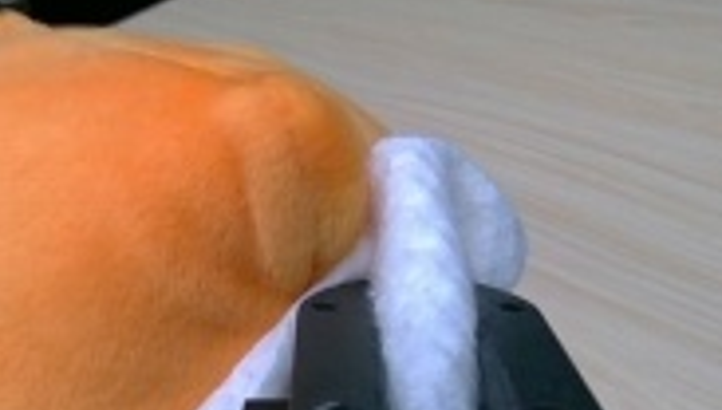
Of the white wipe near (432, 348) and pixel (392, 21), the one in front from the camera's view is the white wipe near (432, 348).
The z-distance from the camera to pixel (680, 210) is 32.4 centimeters.
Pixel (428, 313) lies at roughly 9.4 centimeters from the camera.
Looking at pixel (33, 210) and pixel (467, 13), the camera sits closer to pixel (33, 210).
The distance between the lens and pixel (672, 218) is 32.1 centimeters.
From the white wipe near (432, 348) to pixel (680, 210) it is 26.0 centimeters.
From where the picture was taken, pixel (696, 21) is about 46.0 centimeters away.
